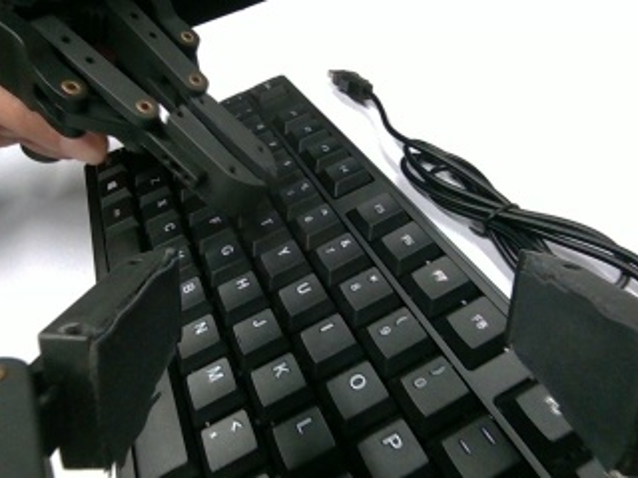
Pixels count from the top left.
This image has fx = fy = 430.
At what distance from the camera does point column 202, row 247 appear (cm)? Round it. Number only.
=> 17
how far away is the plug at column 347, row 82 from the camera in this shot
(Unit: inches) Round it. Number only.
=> 10
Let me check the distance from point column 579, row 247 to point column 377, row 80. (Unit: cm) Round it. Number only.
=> 16
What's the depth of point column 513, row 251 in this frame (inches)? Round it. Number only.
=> 6
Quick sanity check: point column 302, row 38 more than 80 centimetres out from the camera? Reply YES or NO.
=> NO
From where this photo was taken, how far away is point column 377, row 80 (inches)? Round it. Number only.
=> 11
